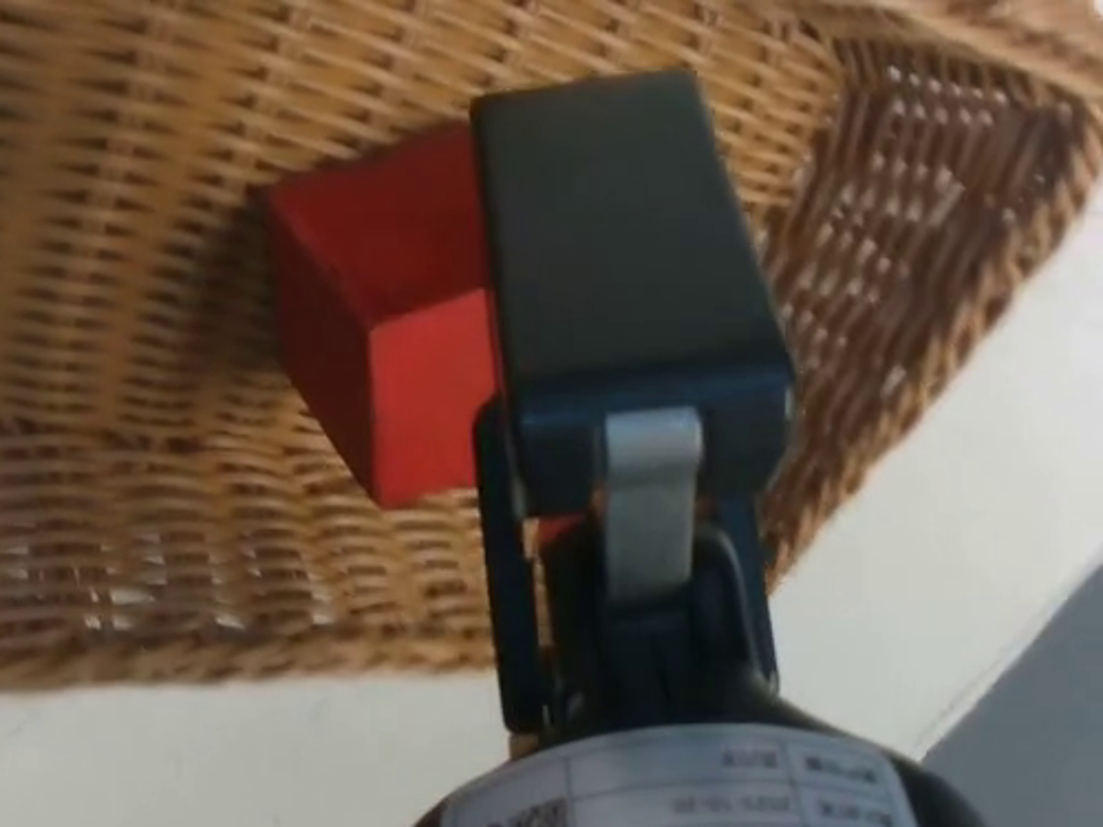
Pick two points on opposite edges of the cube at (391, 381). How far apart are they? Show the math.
True span: about 7.0 cm
Edges: (366, 156), (405, 505)
Span in the image = sqrt((405 - 366)^2 + (505 - 156)^2) = 351 px
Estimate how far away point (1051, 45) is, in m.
0.264
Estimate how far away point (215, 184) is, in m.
0.260
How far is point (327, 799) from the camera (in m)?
0.476
